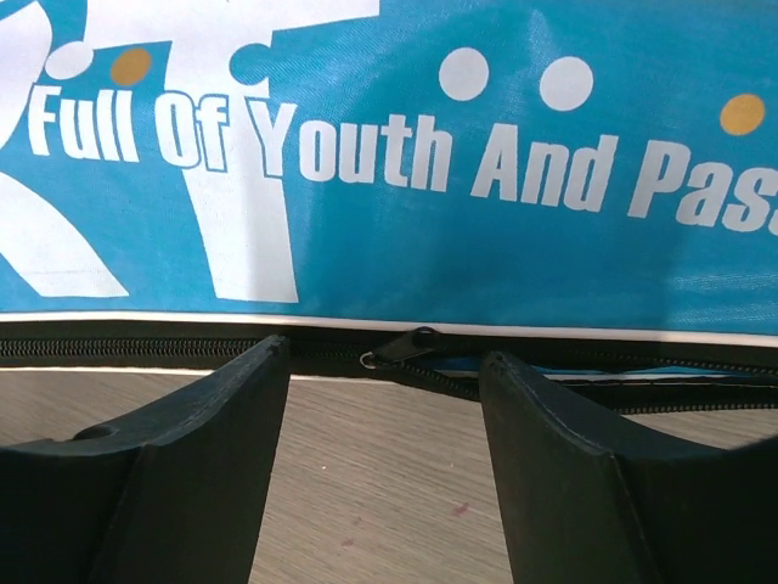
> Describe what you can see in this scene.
A blue fabric item printed with white shapes, dots and lettering lies on a greyish-brown surface with a wood-like grain. A black zipper runs along its lower edge and is partly open on the right. Your two dark gripper fingers reach in from the bottom, on either side of the zipper pull.
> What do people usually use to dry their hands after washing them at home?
A hand towel
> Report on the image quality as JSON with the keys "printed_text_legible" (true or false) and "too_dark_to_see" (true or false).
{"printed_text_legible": true, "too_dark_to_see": false}
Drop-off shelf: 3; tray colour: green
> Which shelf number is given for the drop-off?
The drop-off shelf is number 3.
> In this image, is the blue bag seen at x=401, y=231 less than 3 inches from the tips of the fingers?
Yes.
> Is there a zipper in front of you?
Yes, a black zipper runs across the view.
